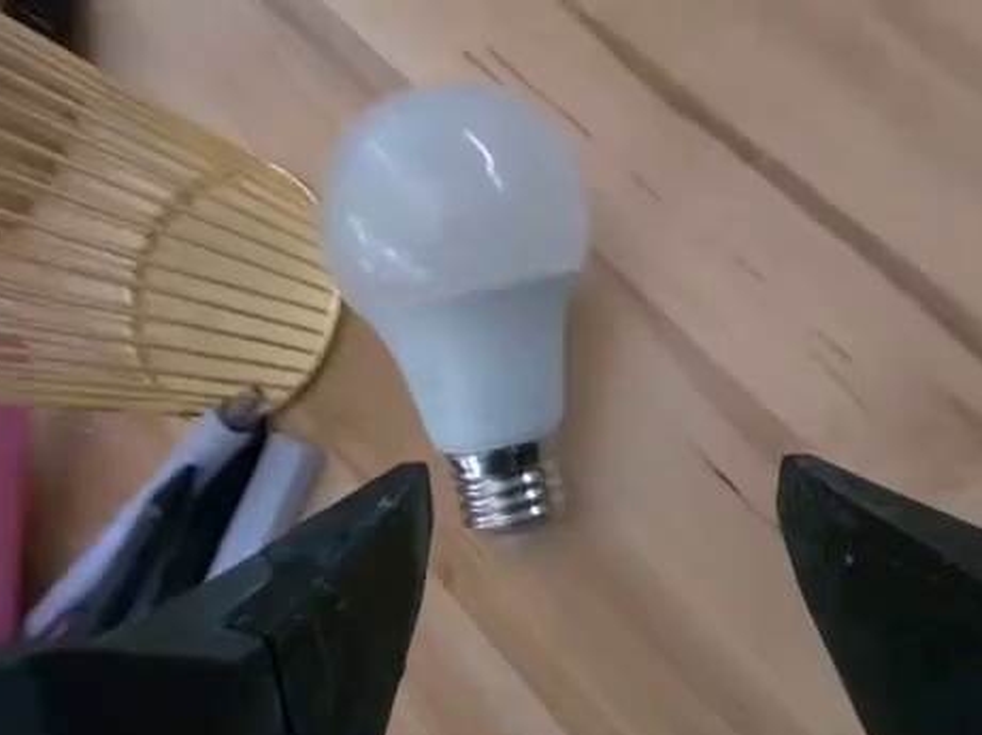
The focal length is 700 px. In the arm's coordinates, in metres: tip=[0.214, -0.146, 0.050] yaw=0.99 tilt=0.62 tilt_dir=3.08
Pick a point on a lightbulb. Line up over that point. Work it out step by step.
Lightbulb: at (456, 211)
Spot straight below the gripper: (665, 499)
Gap right in the picture ≈ -0.031 m
Gap up in the picture ≈ 0.054 m
Picture right, in the arm's axes = (cos(yaw), sin(yaw)) = (cos(0.99), sin(0.99)) = (0.549, 0.836)
Picture up, in the arm's axes = (-sin(yaw), cos(yaw)) = (-0.836, 0.549)
Move = gap right · picture right + gap up · picture up = -0.031 · (0.549, 0.836) + 0.054 · (-0.836, 0.549) = (-0.062, 0.004) m
Target = tip + move = (0.214, -0.146) + (-0.062, 0.004) = (0.152, -0.142) m
Distance to move = √((-0.062)² + 0.004²) = 0.062 m
Lined up already (within 0.02 m)? 0.062 ≥ 0.02, so no
